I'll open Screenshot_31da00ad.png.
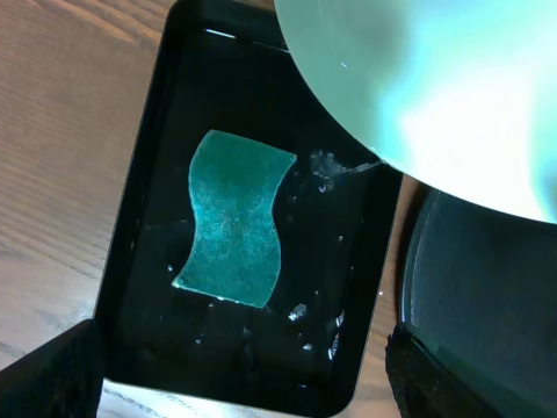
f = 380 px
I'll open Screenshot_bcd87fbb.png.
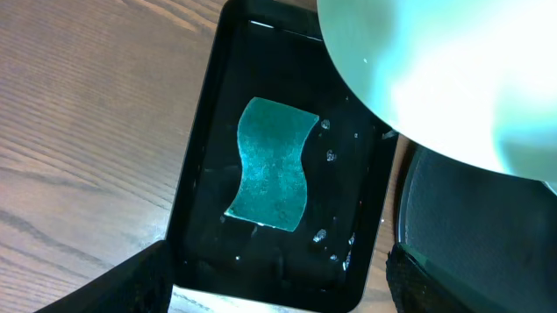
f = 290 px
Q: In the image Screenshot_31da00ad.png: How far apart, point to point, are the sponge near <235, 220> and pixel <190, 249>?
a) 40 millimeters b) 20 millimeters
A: a
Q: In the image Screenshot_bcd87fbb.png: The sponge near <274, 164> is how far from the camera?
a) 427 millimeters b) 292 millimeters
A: b
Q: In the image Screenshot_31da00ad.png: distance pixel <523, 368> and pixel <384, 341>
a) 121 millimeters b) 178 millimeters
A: a
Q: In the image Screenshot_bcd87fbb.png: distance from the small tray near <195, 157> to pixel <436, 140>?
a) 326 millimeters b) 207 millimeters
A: b
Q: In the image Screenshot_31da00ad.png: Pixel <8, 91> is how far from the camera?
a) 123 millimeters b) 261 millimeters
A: b
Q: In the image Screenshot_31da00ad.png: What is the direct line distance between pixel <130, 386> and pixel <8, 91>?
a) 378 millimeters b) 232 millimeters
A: b
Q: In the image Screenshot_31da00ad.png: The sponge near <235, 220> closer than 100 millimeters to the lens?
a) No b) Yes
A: a
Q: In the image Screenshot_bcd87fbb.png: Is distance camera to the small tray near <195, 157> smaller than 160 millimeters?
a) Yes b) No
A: b
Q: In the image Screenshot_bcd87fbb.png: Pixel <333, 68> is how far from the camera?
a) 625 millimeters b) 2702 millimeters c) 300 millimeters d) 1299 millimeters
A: c
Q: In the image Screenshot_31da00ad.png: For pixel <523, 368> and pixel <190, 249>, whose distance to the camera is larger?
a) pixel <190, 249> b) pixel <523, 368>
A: b
